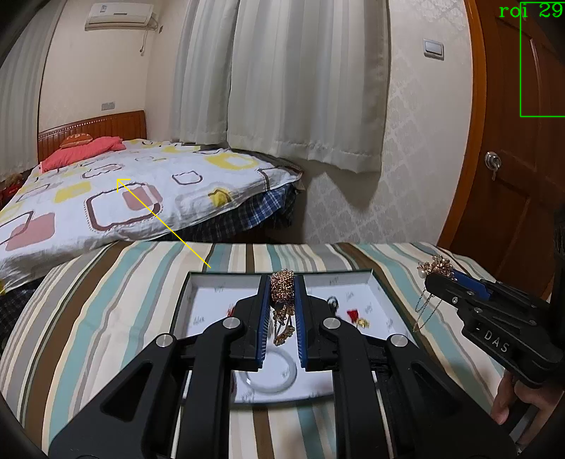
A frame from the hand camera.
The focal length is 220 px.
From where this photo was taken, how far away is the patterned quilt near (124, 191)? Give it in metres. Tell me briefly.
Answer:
Depth: 0.588m.
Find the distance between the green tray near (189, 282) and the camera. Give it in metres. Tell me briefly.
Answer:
0.323m.
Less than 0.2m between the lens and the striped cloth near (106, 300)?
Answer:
No.
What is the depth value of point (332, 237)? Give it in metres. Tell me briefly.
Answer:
Roughly 1.092m.
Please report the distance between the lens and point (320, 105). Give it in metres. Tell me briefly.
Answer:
Around 0.828m.
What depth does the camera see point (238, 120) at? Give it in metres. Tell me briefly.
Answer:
Close to 1.101m.
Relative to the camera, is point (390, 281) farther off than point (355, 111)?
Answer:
No.
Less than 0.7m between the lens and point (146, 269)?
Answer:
Yes.
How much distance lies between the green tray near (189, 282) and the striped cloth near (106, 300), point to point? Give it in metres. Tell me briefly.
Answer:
Somewhere around 0.166m.
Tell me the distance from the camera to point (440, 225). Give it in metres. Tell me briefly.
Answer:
Estimated at 0.741m.
